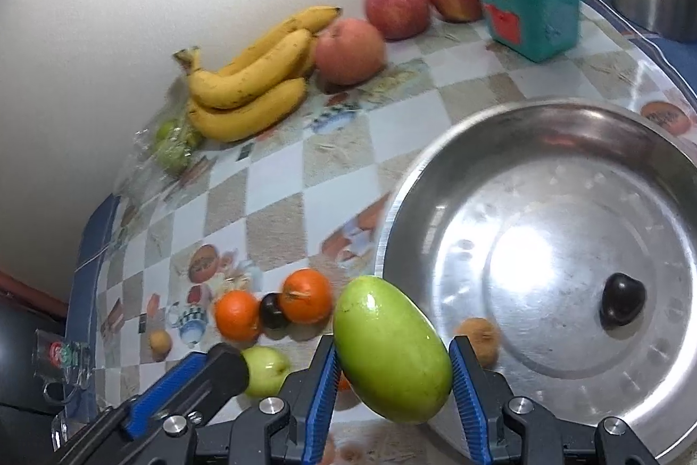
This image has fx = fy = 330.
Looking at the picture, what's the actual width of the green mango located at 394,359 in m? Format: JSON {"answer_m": 0.03}
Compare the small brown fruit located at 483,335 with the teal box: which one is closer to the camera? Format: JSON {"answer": "small brown fruit"}
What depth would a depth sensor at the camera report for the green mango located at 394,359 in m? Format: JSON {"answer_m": 0.10}
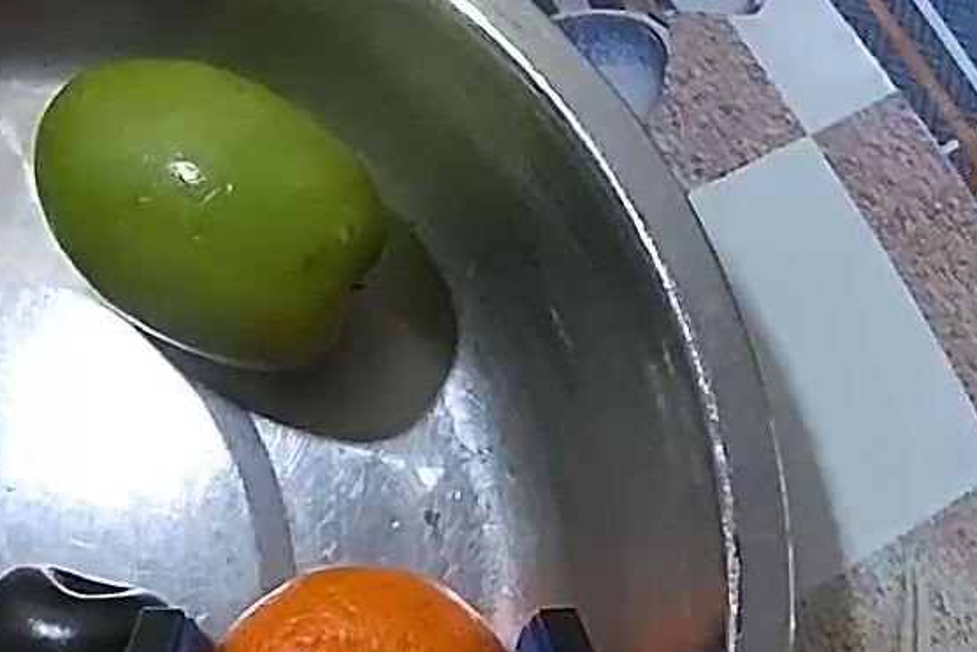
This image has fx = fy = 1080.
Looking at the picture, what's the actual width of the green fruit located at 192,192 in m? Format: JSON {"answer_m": 0.04}
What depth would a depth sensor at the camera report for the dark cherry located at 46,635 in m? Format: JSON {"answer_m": 0.13}
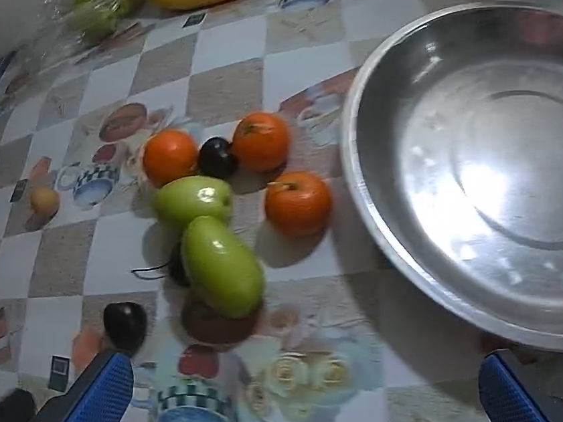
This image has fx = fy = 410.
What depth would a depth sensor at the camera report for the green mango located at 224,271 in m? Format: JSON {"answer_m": 0.20}
